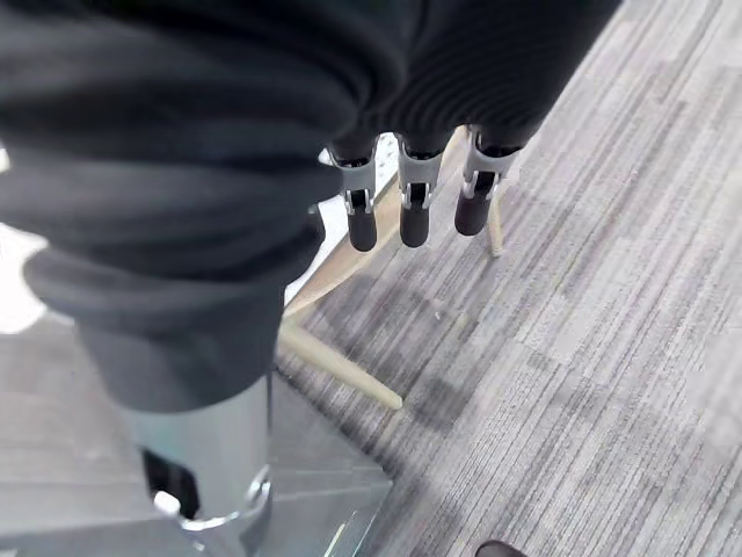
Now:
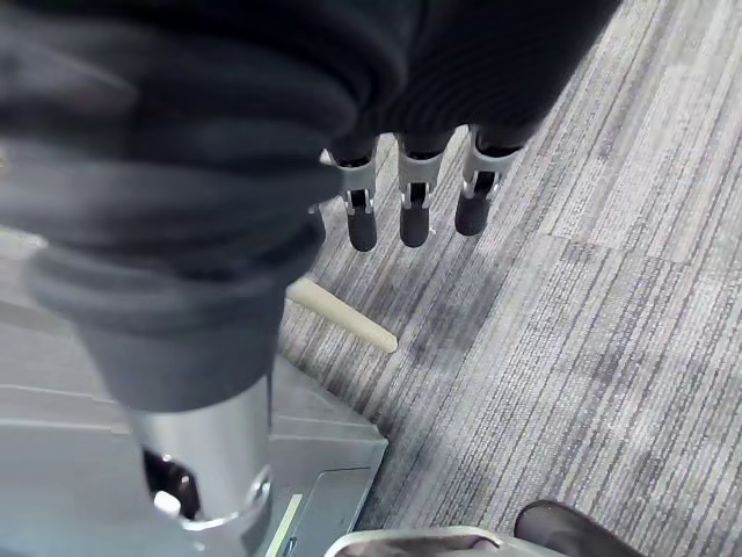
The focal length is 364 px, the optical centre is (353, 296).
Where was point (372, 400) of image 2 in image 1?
[378, 445]
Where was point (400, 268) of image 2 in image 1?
[409, 341]
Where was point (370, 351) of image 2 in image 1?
[378, 405]
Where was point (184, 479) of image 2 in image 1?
on the gripper
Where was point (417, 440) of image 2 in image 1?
[412, 481]
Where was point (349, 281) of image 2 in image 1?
[364, 342]
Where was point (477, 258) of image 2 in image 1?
[468, 347]
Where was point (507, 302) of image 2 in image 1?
[487, 388]
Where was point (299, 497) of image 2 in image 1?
[342, 525]
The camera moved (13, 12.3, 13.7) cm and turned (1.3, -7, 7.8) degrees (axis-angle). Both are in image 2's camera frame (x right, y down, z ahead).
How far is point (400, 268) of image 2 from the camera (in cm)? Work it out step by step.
Same point in image 1: (409, 341)
Lens distortion: small
Without the rotation = (409, 341) rotated by (-1.3, 7, -7.8) degrees = (462, 339)
Disparity in y = 339 - 268 = 71 px
Pixels from centre = 339 - 296 = 43 px
Depth = (focal length * move down - pixels from centre * move ahead) / disparity = (364 * 12.3 - 43 * 13.7) / 71 = (4477.2 - 589.1) / 71 = 3888.1 / 71 = 54.8 cm
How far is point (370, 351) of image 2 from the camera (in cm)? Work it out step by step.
Same point in image 1: (378, 405)
Lens distortion: small
Without the rotation = (378, 405) rotated by (-1.3, 7, -7.8) degrees = (439, 409)
Disparity in x = 439 - 370 = 69 px
Pixels from centre = 439 - 353 = 86 px
Depth = (focal length * move right - pixels from centre * move ahead) / disparity = (364 * 13 - 86 * 13.7) / 69 = (4732 - 1178.2) / 69 = 3553.8 / 69 = 51.5 cm
